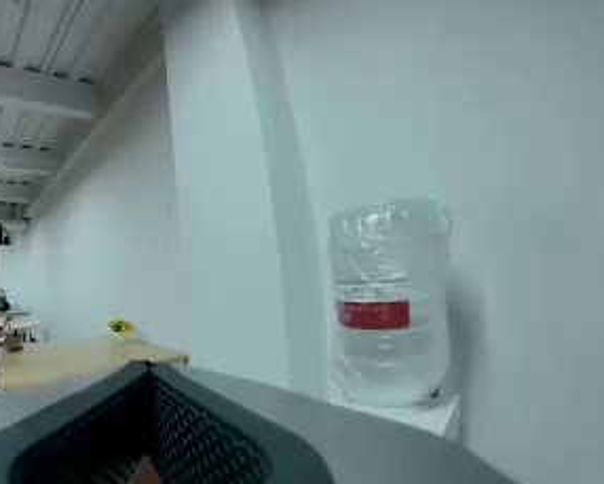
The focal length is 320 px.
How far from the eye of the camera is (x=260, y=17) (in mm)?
1243

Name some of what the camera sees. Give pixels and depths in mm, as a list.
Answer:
- bottle [385,303]: 698 mm

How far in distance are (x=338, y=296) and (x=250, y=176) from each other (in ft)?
1.787

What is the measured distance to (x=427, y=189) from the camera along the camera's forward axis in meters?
1.030

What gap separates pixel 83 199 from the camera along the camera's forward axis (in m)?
2.473

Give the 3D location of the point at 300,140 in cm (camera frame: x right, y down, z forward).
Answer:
(1.0, -39.3, 126.7)

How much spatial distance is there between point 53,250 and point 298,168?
3.421 m

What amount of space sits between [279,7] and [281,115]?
548 millimetres

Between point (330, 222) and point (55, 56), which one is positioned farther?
point (55, 56)

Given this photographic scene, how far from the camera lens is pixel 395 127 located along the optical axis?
1.068 metres

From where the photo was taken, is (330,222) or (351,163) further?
(351,163)

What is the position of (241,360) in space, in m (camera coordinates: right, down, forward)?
(-0.196, 0.434, 1.152)

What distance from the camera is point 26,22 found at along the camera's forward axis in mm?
1223

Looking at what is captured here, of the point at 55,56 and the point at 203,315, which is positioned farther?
the point at 55,56

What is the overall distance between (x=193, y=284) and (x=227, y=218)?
342 mm

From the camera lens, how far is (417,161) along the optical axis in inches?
40.97

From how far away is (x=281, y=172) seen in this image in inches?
44.79

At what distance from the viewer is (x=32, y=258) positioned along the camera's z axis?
11.121 feet
